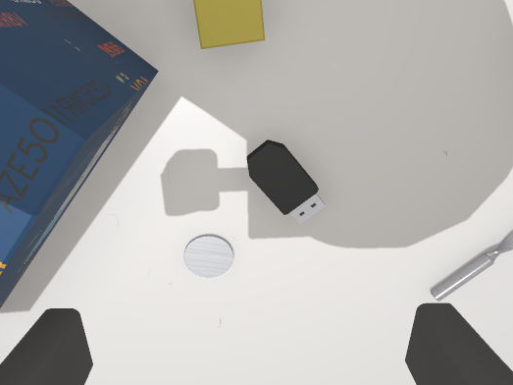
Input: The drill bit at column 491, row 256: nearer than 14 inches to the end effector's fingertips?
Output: Yes
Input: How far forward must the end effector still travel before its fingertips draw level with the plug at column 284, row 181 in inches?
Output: 3.0 inches
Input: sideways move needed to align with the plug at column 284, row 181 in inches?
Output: Right 0.6 inches
